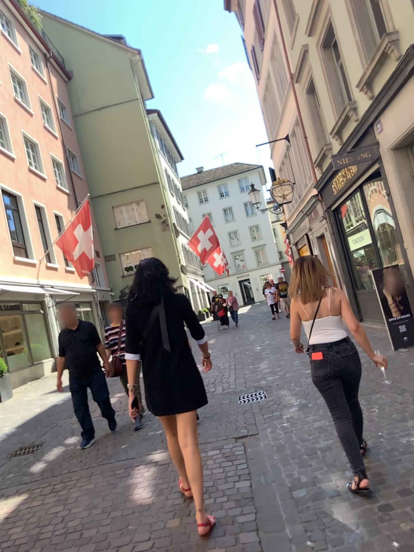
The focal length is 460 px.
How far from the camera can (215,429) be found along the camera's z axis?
15.6 feet

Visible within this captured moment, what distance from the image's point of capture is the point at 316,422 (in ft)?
14.1

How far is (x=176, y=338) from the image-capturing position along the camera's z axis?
9.51 ft

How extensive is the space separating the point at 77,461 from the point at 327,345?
3.04 m

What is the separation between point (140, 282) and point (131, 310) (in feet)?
0.65

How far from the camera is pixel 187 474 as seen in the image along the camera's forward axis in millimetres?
2834

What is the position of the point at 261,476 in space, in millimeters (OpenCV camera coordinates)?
(393, 1495, 3385)

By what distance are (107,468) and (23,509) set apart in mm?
838

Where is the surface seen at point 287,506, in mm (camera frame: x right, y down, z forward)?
(492, 1447, 2850)

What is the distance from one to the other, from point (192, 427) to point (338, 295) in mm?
1291

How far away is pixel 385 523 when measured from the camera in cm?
239

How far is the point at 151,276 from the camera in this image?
9.60ft

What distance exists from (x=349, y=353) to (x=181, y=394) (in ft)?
3.72

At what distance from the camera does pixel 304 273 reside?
121 inches

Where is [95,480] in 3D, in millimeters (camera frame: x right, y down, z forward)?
(-983, 1798, 3986)

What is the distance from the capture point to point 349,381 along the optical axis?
2.98 meters

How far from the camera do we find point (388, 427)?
377 cm
